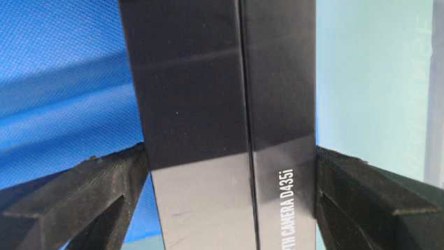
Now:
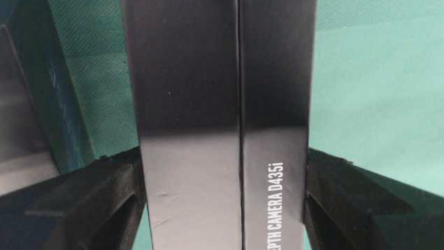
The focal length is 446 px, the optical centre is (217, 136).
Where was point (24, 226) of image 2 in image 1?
on the gripper
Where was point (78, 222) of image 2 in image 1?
on the gripper
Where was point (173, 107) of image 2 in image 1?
moved
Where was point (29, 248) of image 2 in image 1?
on the gripper
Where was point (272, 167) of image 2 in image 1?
moved
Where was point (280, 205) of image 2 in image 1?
moved
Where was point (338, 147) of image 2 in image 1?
out of view
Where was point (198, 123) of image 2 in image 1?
moved
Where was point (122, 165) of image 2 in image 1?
on the gripper
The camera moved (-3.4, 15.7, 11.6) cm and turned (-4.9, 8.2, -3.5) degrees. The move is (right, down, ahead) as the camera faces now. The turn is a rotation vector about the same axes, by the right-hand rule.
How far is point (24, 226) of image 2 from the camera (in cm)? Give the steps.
Same point in image 1: it moves with the camera, so can't triangulate
Depth by eye ≈ 9.2 cm
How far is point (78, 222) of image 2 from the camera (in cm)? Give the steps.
Same point in image 1: it moves with the camera, so can't triangulate
Depth by eye ≈ 11.0 cm
